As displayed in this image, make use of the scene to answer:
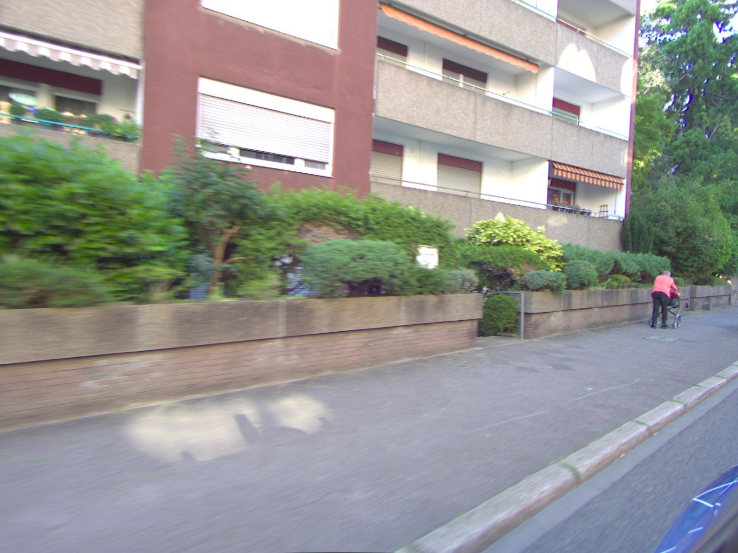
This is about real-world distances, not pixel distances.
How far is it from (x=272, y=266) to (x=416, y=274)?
2.12 m

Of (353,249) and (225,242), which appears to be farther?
(225,242)

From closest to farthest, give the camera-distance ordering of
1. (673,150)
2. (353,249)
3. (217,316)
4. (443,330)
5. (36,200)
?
(36,200) → (217,316) → (353,249) → (443,330) → (673,150)

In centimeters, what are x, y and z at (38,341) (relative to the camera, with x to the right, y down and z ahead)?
(-265, 50, 352)

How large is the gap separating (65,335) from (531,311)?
8.05 meters

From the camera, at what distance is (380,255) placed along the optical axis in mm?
5803

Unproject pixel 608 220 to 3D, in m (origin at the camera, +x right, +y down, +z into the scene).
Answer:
(8.08, -1.84, 16.03)

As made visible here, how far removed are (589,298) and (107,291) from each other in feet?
32.5

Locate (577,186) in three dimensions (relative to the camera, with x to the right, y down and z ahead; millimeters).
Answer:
(7737, -3223, 17555)

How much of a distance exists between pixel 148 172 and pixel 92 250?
3.71 metres

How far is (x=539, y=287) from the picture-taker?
9.59m

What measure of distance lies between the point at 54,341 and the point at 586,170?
1561cm

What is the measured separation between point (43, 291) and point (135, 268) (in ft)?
2.57

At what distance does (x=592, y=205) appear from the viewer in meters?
15.6

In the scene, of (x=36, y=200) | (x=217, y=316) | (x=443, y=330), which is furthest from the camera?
(x=443, y=330)

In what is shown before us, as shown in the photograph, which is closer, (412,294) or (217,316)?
(217,316)

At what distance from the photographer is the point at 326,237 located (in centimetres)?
574

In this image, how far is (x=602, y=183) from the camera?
1747 cm

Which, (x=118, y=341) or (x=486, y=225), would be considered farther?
(x=486, y=225)

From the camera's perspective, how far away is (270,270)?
5521 mm

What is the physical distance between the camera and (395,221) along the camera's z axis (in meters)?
6.85

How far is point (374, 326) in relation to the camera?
6228 millimetres

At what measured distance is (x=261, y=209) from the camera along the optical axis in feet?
18.2
